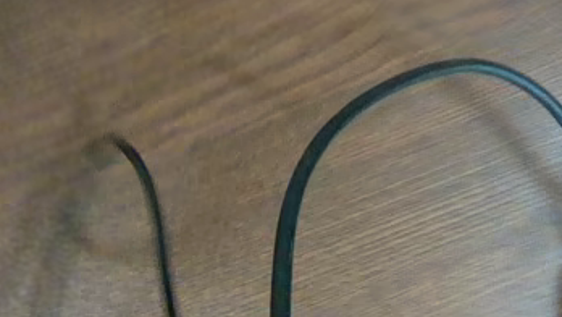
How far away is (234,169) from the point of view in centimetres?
20.1

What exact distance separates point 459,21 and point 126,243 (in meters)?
0.15

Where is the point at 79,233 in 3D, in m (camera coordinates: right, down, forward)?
(-0.078, 0.029, 0.204)

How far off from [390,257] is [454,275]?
0.091 feet

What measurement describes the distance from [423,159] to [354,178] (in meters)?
0.03

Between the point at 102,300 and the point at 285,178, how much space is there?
3.46 inches

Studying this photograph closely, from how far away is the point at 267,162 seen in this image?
201 millimetres

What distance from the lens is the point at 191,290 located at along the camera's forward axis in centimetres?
20.8

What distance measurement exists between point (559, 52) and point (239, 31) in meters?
0.12

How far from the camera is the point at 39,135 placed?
198mm

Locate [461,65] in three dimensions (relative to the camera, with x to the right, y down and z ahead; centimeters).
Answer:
(6.8, -3.5, 19.7)

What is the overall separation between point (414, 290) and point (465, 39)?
9.9cm

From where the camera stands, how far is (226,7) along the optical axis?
0.19 meters

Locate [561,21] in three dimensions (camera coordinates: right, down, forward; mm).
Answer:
(104, -51, 195)

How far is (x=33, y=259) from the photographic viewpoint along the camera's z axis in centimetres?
20.5

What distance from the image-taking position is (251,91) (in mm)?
197

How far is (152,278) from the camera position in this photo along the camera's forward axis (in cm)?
20.7

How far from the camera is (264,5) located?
0.19 meters
